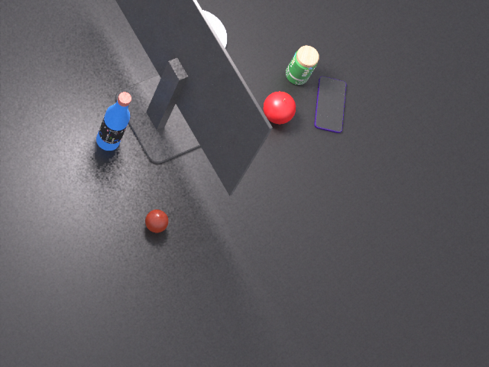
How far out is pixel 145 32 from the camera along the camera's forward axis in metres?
3.79

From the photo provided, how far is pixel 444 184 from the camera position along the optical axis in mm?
4059

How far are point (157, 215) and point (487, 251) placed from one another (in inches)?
35.00

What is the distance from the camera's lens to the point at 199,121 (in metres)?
3.72

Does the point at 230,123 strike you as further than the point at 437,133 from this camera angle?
No

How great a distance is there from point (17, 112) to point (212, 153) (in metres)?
0.51

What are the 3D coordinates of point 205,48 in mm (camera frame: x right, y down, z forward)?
(-88, -309, 3533)

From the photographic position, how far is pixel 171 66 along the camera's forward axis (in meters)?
3.67

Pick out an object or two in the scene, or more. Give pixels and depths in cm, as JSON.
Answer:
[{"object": "phone", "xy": [330, 105], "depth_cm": 406.1}, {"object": "bottle", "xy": [114, 123], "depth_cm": 372.2}]

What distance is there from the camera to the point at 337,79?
4.10 meters

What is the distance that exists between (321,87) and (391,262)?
509 millimetres

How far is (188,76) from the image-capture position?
3673 mm

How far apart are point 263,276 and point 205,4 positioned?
2.535 feet

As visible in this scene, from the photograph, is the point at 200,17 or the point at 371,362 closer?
the point at 200,17

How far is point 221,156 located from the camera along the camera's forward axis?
12.092 feet

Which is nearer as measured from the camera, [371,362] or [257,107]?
[257,107]

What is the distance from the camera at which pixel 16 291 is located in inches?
143.20

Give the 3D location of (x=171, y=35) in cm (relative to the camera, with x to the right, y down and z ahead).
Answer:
(-17.3, -35.1, 366.8)
